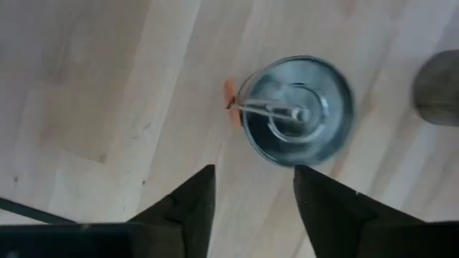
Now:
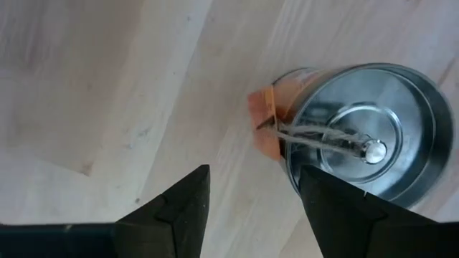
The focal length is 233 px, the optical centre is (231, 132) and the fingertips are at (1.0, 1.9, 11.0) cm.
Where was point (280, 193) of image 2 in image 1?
[258, 169]
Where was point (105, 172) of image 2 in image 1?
[117, 159]
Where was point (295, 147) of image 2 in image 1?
[249, 115]
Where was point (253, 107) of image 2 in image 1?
[226, 93]
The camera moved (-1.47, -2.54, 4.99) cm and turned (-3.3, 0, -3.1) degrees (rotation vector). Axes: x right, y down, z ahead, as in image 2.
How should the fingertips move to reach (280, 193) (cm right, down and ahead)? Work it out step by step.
Same point in image 1: (258, 169)
Lens distortion: small
Without the rotation = (258, 169) rotated by (3.3, 0, 3.1) degrees = (256, 157)
Shift in y = 157 - 193 = -36 px
Pixels from centre = 157 - 132 = 25 px
Depth = (focal length · move down - pixels from centre · move ahead) / shift = (233 · (-2.54) - 25 · 4.99) / (-36) = (-591.82 - 124.75) / (-36) = -716.57 / (-36) = 19.9 cm
Right of the camera = (x - centre x) · depth / focal length = (280 - 231) · 19.9 / 233 = 4.2 cm
Down from the camera = (y - centre y) · depth / focal length = (193 - 132) · 19.9 / 233 = 5.2 cm
Offset = (right, down, depth) - fingertips = (4.2, 5.2, 19.9) - (1.0, 1.9, 11.0) = (3.2, 3.3, 8.9) cm
Would the fingertips close on that exact spot? no
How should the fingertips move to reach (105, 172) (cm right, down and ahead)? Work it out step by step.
Same point in image 1: (117, 159)
Lens distortion: small
Without the rotation = (117, 159) rotated by (3.3, 0, 3.1) degrees = (117, 139)
Shift in y = 139 - 172 = -33 px
Pixels from centre = 139 - 132 = 7 px
Depth = (focal length · move down - pixels from centre · move ahead) / shift = (233 · (-2.54) - 7 · 4.99) / (-33) = (-591.82 - 34.93) / (-33) = -626.75 / (-33) = 19.0 cm
Right of the camera = (x - centre x) · depth / focal length = (105 - 231) · 19.0 / 233 = -10.3 cm
Down from the camera = (y - centre y) · depth / focal length = (172 - 132) · 19.0 / 233 = 3.3 cm
Offset = (right, down, depth) - fingertips = (-10.3, 3.3, 19.0) - (1.0, 1.9, 11.0) = (-11.3, 1.4, 8.0) cm
Would the fingertips close on that exact spot? no
